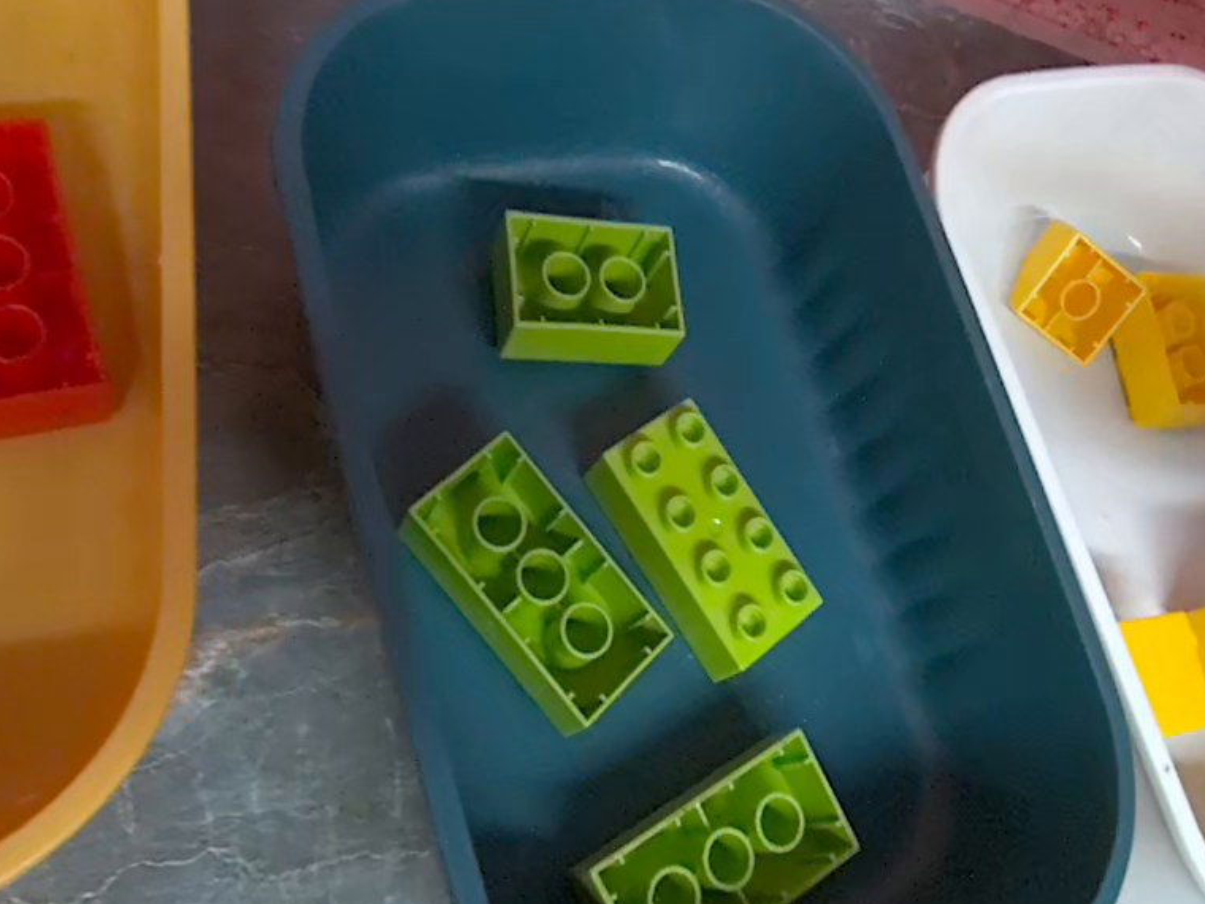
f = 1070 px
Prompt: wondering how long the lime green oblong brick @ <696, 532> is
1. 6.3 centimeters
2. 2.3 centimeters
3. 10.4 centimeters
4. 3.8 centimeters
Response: 1

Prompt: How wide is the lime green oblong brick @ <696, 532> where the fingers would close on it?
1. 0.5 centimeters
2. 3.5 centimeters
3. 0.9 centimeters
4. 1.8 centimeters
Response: 2

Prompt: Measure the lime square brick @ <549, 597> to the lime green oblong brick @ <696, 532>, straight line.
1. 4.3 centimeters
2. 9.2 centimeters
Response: 1

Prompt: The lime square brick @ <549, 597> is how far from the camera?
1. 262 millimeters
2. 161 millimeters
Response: 1

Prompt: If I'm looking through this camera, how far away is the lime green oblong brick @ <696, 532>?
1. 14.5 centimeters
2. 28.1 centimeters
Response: 2

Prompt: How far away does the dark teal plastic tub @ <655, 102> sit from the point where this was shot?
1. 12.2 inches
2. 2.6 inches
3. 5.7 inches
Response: 1

